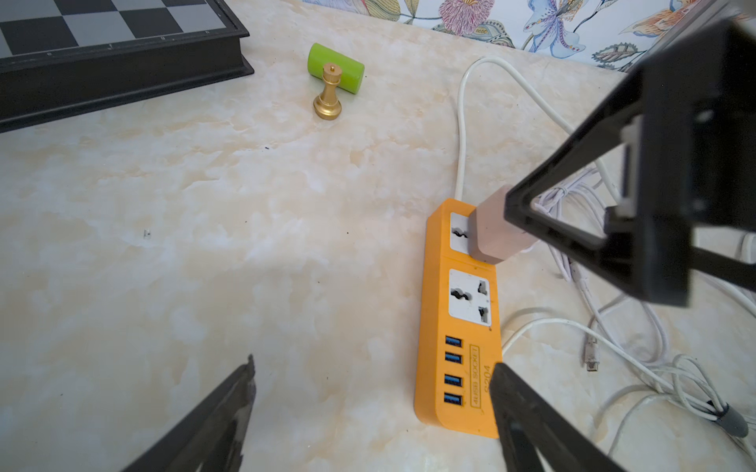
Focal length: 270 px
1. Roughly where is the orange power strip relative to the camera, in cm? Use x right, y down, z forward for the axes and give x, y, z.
5.8, 6.7, 17.6
